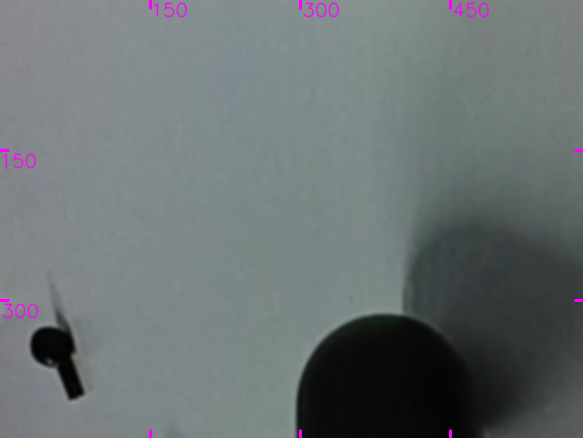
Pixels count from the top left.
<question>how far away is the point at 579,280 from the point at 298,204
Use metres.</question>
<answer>0.061 m</answer>
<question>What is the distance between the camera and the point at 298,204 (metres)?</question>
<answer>0.143 m</answer>
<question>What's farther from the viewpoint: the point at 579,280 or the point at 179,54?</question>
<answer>The point at 179,54</answer>
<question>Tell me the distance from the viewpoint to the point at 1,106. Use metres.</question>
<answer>0.291 m</answer>
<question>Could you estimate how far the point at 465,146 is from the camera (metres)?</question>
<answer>0.107 m</answer>
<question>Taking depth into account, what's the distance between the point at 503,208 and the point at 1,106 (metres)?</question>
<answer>0.241 m</answer>
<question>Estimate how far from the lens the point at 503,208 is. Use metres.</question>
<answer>0.103 m</answer>
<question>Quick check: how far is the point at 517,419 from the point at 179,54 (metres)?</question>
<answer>0.104 m</answer>
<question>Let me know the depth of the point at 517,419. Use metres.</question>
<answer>0.111 m</answer>
